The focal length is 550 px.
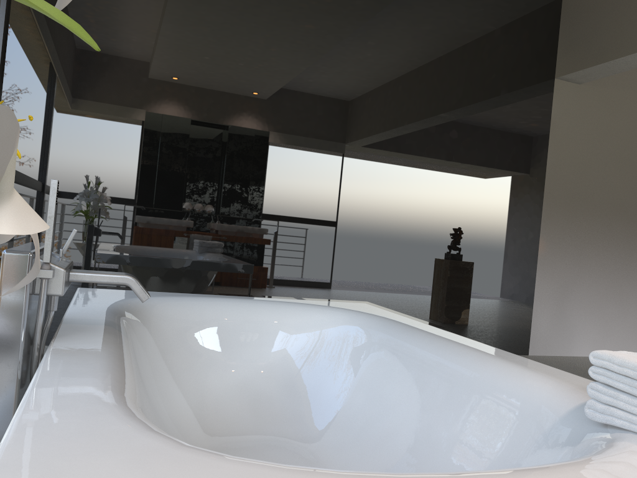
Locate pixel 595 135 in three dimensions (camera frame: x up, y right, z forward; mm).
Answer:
(847, 2393, 4764)

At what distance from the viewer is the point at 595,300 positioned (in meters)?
4.81

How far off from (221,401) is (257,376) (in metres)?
0.19

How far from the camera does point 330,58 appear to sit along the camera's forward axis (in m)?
3.89

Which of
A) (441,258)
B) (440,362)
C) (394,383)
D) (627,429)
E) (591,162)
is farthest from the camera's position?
(591,162)

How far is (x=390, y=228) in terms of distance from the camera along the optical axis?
4.10 meters

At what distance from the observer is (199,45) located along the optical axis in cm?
358

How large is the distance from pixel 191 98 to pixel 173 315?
1.85 meters

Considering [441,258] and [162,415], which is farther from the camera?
[441,258]

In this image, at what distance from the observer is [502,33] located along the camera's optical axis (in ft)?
14.4

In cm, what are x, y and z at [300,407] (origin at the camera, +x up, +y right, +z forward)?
(-70, -7, 221)

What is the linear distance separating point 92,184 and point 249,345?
1699mm

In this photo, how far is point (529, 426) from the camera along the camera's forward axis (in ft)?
4.45

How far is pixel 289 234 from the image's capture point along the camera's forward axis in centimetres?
382

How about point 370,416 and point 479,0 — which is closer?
point 370,416

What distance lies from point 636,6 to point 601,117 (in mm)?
1075

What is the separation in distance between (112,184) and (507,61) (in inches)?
124

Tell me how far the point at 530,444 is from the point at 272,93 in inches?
116

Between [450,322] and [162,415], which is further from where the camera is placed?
[450,322]

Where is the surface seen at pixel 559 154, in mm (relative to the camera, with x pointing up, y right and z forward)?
(667, 2024, 4631)

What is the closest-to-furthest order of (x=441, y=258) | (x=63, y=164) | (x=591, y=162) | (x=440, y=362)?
(x=440, y=362), (x=63, y=164), (x=441, y=258), (x=591, y=162)

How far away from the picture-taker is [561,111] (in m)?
4.63

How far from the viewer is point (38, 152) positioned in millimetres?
3268
